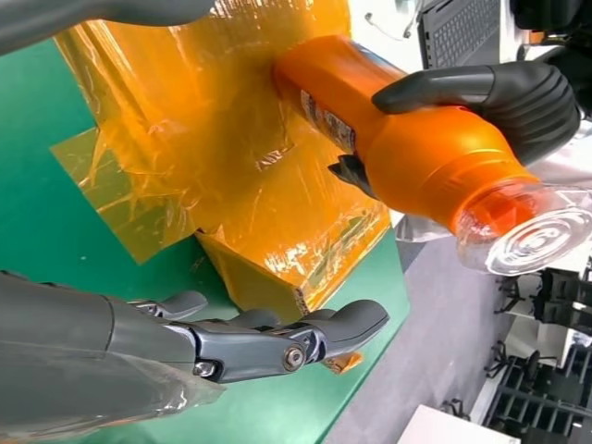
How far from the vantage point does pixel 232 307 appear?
1.261ft

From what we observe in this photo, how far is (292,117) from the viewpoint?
0.40 meters

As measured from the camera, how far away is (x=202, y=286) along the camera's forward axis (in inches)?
13.67

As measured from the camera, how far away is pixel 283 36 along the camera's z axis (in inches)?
14.50
